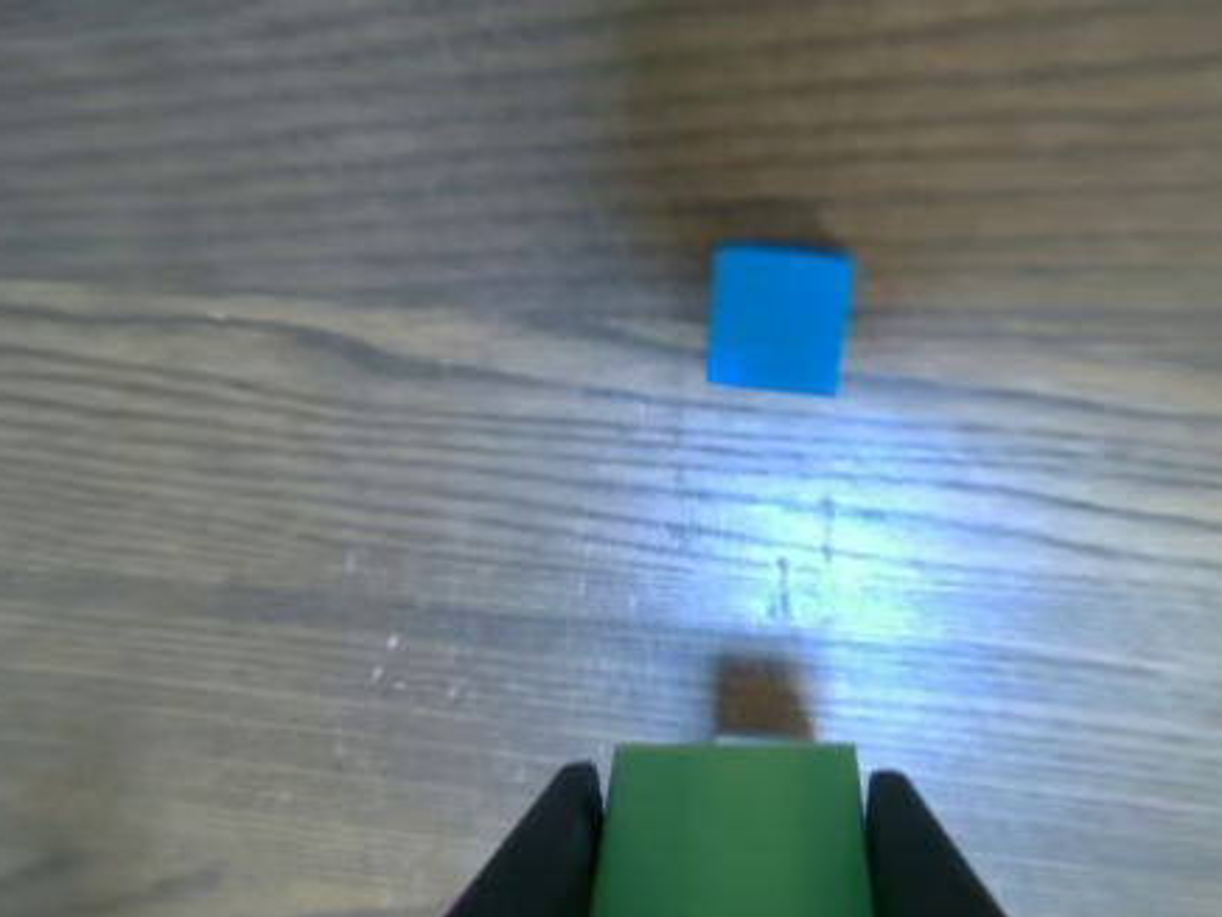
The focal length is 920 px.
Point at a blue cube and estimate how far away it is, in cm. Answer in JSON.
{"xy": [780, 318], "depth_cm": 17.7}
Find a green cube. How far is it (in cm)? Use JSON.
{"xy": [730, 862], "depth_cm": 7.8}
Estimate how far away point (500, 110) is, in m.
0.197
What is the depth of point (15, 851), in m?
0.268
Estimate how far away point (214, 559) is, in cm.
23.3
